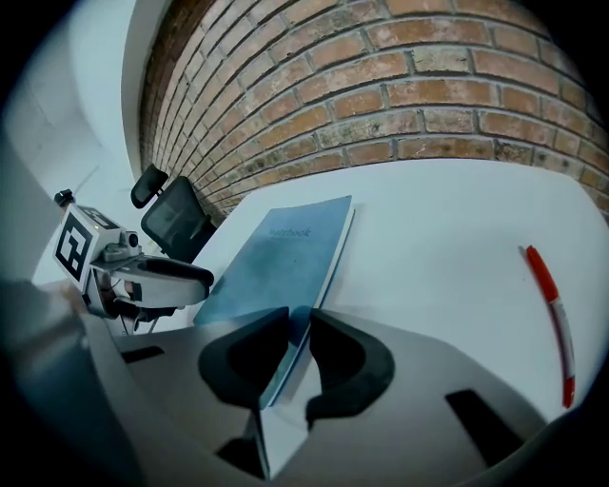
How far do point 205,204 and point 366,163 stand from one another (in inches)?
43.19

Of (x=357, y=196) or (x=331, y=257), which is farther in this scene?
(x=357, y=196)

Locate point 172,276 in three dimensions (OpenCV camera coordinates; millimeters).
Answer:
(-138, 40, 122)

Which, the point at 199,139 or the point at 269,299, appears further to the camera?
the point at 199,139

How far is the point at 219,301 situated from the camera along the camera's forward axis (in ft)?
0.50

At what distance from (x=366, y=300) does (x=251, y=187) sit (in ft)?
2.04

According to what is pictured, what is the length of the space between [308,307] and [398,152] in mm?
370

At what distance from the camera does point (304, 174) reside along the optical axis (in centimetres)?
43.4

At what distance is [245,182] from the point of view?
0.58 metres

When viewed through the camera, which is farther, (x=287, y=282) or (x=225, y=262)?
(x=225, y=262)

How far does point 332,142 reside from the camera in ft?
1.04

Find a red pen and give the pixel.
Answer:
(553, 320)

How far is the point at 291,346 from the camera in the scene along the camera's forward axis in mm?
106

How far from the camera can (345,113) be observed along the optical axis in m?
0.25

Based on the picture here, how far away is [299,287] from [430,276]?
0.11 metres

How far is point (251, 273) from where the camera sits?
157mm

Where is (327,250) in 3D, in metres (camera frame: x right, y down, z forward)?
(0.026, 0.011, 0.138)

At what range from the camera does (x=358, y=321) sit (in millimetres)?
79
